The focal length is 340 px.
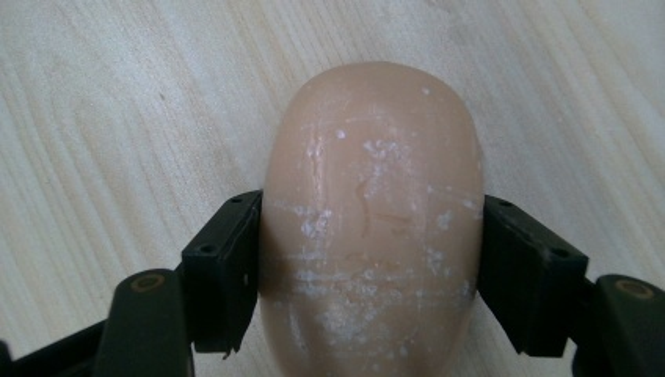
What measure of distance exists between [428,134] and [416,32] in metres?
0.048

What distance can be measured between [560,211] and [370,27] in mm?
83

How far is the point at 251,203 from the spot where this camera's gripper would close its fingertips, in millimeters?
40

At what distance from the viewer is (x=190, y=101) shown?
106mm

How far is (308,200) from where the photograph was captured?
73mm

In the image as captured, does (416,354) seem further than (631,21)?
No

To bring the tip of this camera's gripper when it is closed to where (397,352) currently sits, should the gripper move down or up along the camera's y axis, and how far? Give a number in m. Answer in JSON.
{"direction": "down", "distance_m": 0.028}

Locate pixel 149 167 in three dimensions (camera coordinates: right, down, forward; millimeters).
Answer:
(-57, -7, 107)

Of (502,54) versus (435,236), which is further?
(502,54)

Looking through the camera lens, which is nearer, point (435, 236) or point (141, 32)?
point (435, 236)

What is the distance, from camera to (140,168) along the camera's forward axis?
10.7cm

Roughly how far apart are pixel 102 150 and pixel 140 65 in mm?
29

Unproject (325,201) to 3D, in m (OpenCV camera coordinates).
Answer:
(-0.001, 0.003, 0.072)

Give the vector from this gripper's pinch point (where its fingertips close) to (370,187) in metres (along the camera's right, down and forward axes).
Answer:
(-0.001, -0.007, -0.040)

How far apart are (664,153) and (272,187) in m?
0.121

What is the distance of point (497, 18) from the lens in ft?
0.344

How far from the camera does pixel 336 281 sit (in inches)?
2.82

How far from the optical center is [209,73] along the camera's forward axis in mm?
106

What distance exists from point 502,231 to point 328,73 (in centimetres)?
5.4

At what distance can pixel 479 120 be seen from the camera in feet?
0.348

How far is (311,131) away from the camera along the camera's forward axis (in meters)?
0.075

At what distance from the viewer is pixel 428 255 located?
0.237 feet

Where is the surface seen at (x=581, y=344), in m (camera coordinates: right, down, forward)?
(0.047, 0.029, 0.064)

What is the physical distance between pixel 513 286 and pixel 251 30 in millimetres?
100

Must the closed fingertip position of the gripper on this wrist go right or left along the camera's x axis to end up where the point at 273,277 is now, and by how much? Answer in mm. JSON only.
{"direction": "left", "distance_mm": 22}
